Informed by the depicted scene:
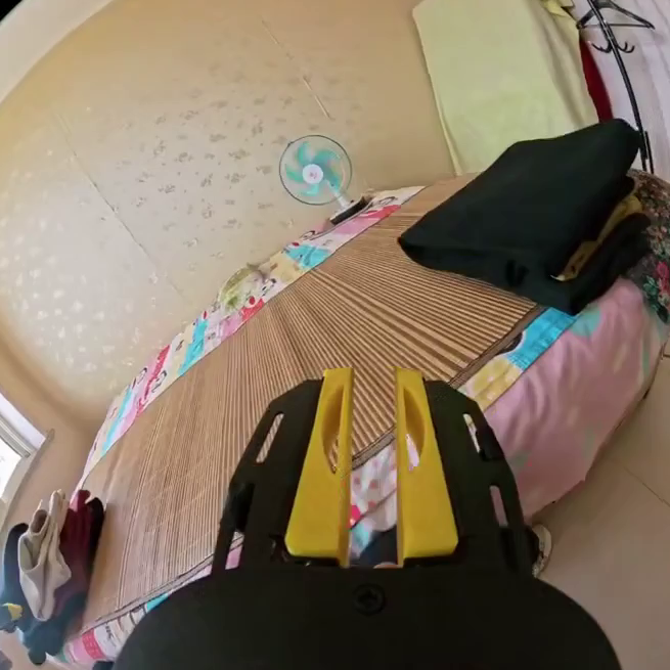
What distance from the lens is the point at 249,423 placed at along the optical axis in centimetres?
56.1

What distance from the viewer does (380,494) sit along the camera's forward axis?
286mm

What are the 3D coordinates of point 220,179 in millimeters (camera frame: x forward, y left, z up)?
(1629, 725, 979)

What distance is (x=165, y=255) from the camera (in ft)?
5.604

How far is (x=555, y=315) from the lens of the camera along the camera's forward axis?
0.312 meters

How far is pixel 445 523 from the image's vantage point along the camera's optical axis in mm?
55

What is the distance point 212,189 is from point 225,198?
0.349 feet

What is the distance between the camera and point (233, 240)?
1.789m

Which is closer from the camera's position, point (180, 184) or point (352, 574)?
point (352, 574)

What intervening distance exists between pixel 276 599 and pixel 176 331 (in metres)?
2.166

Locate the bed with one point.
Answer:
[308, 339]

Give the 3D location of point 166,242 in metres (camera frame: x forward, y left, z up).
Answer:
(1.684, 1.092, 0.617)

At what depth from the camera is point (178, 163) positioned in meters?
1.520

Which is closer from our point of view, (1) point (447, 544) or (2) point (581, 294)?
(1) point (447, 544)

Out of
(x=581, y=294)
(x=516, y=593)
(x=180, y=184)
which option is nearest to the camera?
(x=516, y=593)

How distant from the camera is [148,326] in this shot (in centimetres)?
183.8

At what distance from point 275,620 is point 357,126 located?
7.110ft

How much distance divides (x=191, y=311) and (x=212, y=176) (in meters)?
0.884
